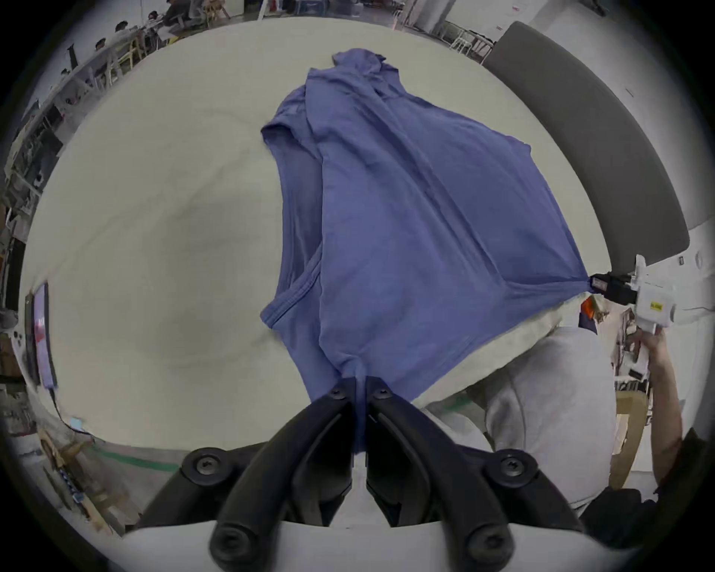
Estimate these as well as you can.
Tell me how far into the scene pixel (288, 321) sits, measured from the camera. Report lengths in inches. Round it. 7in
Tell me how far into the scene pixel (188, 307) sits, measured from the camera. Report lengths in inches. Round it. 6in
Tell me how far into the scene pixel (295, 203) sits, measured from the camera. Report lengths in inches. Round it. 7in
